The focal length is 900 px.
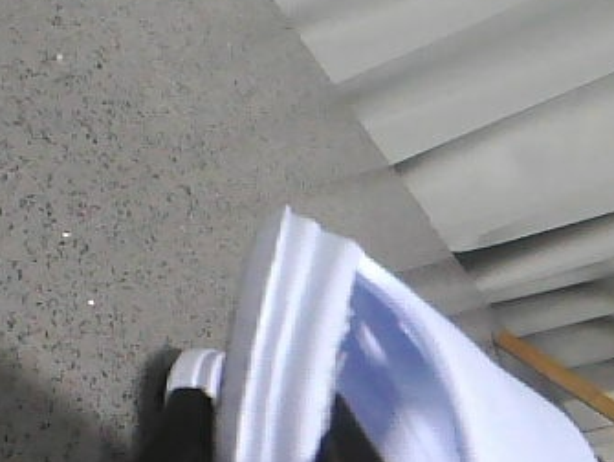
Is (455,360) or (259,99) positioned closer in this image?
(455,360)

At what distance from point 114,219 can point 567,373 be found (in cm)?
72.7

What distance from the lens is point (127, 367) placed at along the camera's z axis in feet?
1.168

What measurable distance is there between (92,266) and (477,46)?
18.81 inches

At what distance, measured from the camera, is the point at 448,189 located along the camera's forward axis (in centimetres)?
88.4

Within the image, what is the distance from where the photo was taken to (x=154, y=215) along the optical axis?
40.8 centimetres

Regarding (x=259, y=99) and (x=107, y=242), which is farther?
(x=259, y=99)

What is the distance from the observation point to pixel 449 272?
3.044 ft

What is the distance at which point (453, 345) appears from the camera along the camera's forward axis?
15.9 cm

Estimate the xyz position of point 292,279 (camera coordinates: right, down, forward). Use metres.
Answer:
(-0.002, 0.006, 0.104)

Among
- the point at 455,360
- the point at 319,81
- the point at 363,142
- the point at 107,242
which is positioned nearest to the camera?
the point at 455,360

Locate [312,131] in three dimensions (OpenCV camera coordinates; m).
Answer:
(0.004, -0.073, 0.653)

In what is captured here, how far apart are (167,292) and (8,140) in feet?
0.354

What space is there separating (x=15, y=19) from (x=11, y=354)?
13.6 centimetres

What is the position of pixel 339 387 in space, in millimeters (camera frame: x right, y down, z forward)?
(6, 27, 158)

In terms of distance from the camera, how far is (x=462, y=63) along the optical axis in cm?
75.3

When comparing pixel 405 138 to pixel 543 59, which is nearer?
pixel 543 59

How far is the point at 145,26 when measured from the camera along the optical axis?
45.1cm

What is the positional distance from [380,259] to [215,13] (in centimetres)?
26.2

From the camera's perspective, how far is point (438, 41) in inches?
27.78

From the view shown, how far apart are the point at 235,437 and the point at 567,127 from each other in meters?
0.791

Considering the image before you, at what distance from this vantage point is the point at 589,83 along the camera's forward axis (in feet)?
2.646

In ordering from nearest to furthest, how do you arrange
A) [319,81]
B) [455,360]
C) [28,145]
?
1. [455,360]
2. [28,145]
3. [319,81]
